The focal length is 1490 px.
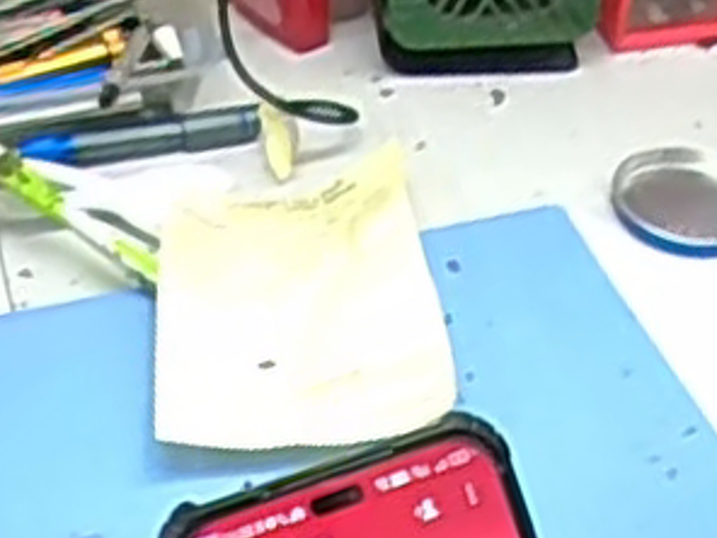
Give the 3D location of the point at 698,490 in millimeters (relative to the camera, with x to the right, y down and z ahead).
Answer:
(114, 74, 494)

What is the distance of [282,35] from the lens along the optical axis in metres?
0.72

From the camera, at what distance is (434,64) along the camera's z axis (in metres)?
0.71

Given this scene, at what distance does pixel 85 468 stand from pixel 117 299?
0.08 meters

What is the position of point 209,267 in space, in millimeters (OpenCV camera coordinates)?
(-55, 0, 559)

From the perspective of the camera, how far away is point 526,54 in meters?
0.72

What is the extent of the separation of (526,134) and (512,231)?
8.6 centimetres

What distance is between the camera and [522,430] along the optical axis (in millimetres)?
513

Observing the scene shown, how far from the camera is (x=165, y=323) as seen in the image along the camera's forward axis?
53.7cm

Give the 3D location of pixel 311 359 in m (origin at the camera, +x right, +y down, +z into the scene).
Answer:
(-0.017, 0.032, 0.528)

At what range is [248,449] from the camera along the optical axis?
0.50 meters

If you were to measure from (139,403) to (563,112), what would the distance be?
265mm

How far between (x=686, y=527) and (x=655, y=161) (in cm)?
20.0

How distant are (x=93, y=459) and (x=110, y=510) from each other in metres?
0.02

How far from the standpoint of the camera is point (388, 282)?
21.54 inches

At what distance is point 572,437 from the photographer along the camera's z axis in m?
0.51

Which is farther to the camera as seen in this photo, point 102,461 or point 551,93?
point 551,93

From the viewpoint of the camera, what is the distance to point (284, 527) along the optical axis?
1.016ft

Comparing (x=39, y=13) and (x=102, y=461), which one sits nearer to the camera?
(x=102, y=461)

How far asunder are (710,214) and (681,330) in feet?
0.27
